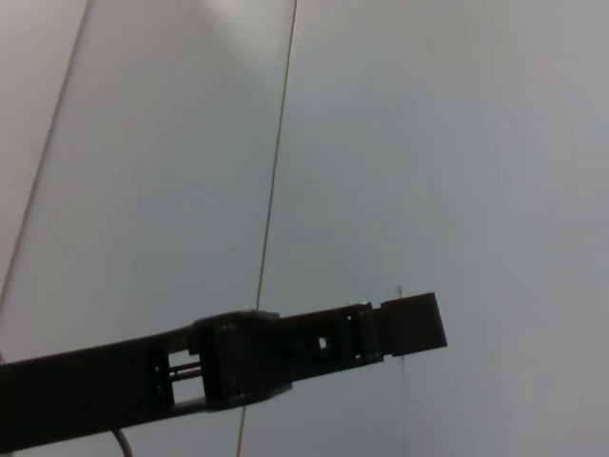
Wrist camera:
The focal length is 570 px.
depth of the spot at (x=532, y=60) 53.0 cm
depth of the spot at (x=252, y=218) 61.2 cm
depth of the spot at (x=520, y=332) 45.4 cm
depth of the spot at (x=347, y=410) 49.5 cm
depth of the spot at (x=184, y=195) 66.9 cm
